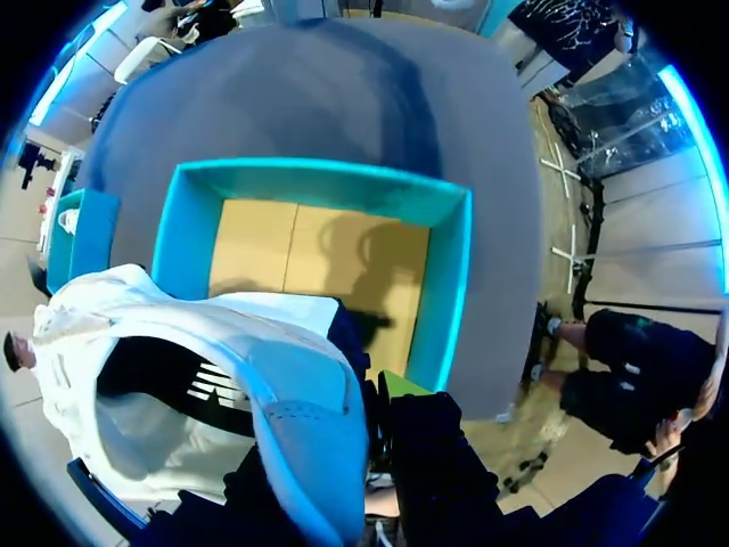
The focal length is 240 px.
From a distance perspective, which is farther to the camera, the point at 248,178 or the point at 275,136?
the point at 275,136

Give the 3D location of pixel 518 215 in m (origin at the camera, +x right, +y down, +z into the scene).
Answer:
(0.290, -0.117, 0.367)

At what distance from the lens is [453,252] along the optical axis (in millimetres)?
252

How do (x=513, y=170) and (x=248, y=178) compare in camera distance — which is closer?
(x=248, y=178)

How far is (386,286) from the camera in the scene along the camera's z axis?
14.24 inches

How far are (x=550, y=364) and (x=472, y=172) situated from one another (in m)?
1.44

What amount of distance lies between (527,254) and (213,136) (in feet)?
2.20

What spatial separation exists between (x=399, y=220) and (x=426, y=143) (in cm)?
16.1

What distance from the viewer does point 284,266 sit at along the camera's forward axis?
14.23 inches

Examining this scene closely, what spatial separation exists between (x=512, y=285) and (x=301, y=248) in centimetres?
36.2

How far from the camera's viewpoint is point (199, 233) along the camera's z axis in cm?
31.2

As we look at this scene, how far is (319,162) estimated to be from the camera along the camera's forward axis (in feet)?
0.75

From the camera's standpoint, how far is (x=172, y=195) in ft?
0.75

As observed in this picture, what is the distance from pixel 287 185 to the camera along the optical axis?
285 mm

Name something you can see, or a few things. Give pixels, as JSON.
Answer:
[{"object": "held shoe", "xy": [206, 377]}]

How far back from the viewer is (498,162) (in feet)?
1.21

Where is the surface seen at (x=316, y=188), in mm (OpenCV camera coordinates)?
(-59, -116, 290)

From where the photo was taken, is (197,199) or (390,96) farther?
(390,96)
